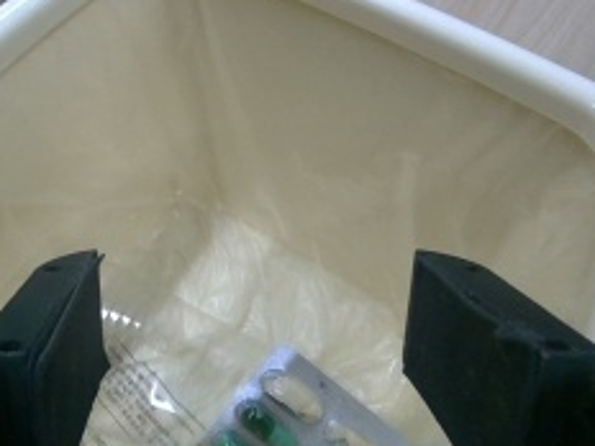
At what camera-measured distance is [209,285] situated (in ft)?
0.834

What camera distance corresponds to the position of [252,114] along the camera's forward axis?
20.8cm

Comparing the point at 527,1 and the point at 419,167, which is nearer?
the point at 419,167

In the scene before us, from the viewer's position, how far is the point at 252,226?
0.868 ft

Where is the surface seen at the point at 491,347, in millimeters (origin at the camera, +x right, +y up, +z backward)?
(26, -17, -81)

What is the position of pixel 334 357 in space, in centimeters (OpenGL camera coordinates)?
(1.6, -6.0, -24.8)

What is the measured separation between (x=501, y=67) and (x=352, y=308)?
0.136 metres

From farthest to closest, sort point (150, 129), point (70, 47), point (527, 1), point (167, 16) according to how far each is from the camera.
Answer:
1. point (527, 1)
2. point (150, 129)
3. point (167, 16)
4. point (70, 47)

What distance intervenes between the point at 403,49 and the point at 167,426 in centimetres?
16.6

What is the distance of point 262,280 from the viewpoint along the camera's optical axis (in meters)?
0.259

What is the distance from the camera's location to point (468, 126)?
167 mm

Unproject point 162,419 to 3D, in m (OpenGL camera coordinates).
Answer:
(-0.056, -0.082, -0.223)

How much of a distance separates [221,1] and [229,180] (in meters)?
0.090

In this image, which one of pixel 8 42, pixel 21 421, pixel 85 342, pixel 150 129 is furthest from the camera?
pixel 150 129

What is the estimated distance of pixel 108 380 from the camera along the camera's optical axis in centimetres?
22.6

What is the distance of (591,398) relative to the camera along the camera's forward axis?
0.242 feet

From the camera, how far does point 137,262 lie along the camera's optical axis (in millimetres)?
246

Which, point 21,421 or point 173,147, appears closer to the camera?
point 21,421

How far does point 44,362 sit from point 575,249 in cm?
13.4

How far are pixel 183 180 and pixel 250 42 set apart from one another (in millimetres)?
83

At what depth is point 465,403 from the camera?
0.087 meters

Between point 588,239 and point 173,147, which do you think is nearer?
point 588,239

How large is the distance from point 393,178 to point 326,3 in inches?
2.52
